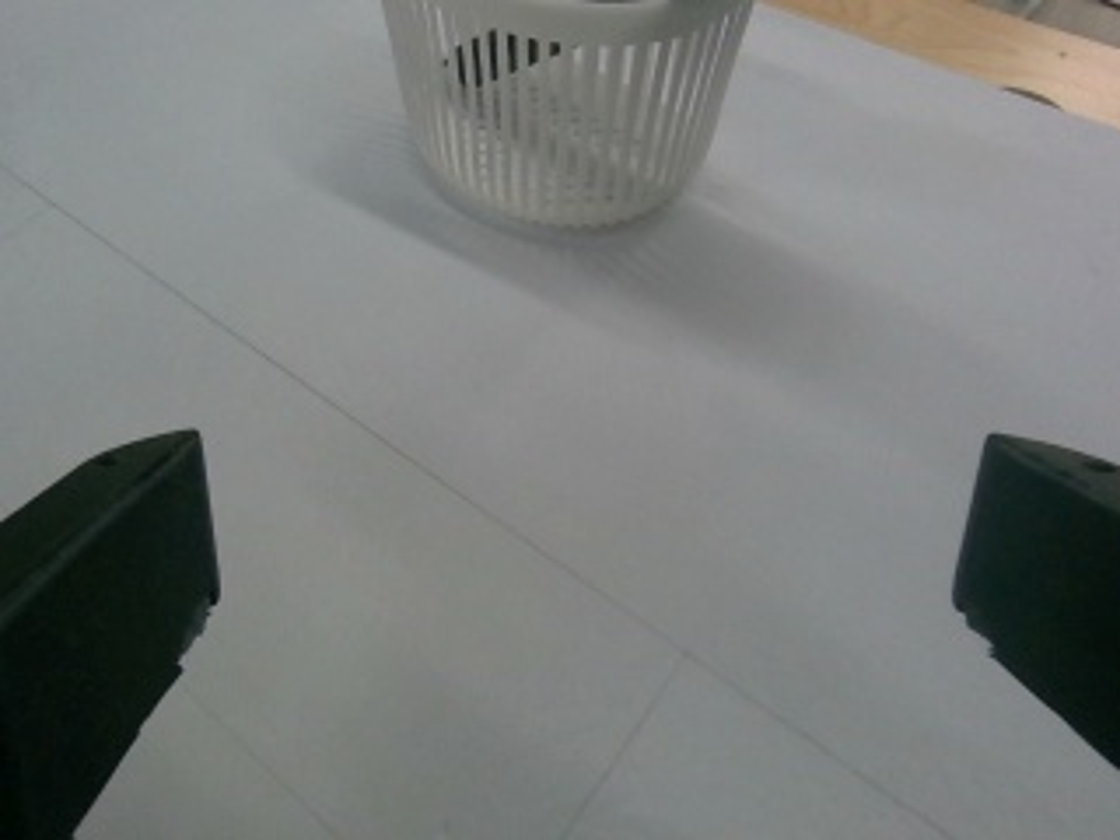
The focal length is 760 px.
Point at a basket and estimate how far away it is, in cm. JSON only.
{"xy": [561, 92], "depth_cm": 23.8}
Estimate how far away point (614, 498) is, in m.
0.235
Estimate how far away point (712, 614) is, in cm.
21.5
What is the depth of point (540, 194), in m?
0.276
